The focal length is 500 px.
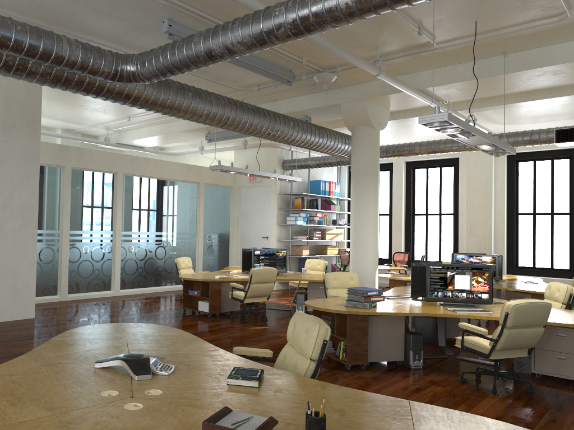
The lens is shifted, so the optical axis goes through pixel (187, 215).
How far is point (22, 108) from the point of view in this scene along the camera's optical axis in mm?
8842

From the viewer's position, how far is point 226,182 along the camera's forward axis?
15077 millimetres

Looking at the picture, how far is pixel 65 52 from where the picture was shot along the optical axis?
17.1ft

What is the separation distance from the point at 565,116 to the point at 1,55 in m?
12.1

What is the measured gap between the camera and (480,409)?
478 cm

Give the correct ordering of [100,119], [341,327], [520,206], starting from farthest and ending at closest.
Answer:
[520,206] → [100,119] → [341,327]

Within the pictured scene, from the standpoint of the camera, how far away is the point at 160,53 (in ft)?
17.8

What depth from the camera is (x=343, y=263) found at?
14.7 m

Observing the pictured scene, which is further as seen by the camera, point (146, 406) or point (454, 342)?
point (454, 342)

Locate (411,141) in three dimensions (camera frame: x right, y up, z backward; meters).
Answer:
(6.62, 2.18, -14.73)

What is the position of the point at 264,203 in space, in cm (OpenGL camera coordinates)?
(226, 34, -1464)

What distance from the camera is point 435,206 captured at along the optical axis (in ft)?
67.8

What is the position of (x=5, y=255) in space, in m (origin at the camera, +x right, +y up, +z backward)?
(-3.15, -0.69, -8.62)

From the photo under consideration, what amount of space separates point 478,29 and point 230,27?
13.4ft

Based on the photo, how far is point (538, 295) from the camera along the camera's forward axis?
8683 millimetres

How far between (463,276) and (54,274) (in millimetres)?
8012

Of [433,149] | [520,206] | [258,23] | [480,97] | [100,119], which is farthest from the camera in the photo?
[520,206]

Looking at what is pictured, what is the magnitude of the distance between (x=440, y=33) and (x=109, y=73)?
181 inches

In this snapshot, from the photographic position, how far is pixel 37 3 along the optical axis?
244 inches

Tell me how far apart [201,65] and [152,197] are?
8.08 metres

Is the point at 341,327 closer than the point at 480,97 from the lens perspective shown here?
Yes

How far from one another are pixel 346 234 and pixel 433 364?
35.1 feet

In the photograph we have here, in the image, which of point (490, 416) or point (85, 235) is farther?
point (85, 235)
